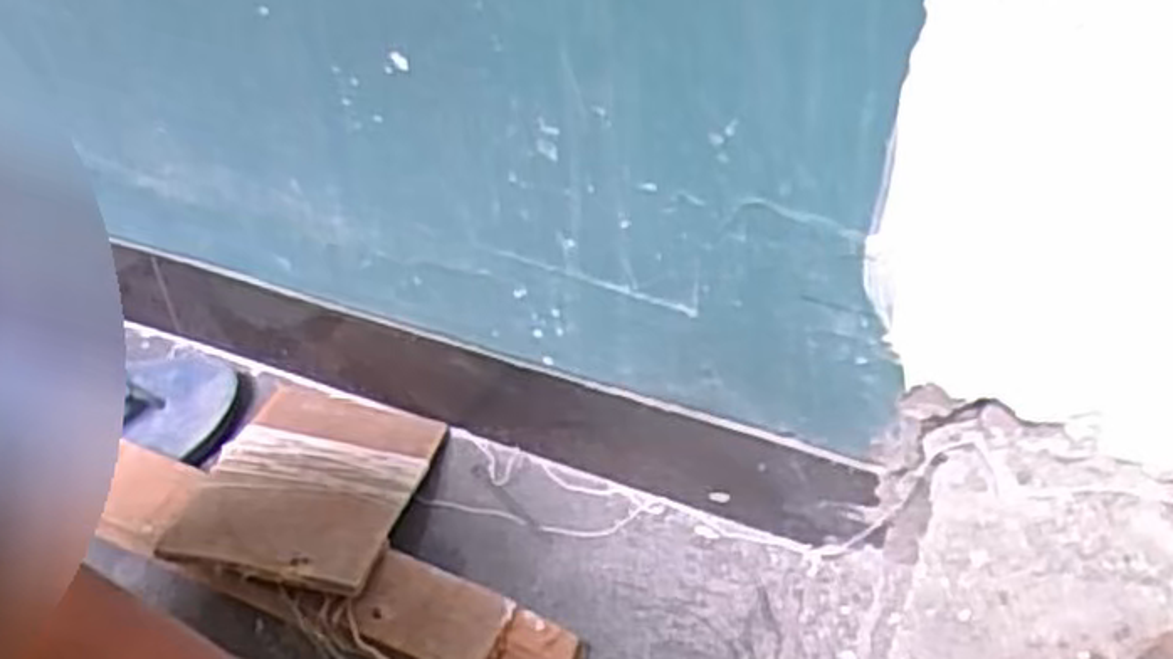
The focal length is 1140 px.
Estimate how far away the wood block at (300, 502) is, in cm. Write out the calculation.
Endpoints: (156, 552), (444, 427)
Real size ≈ 19.6 cm
Apparent size = √((444 − 156)² + (552 − 427)²) = 314 px
Depth = focal length × real size / apparent size = 1140 × 19.6 / 314 = 71.2 cm
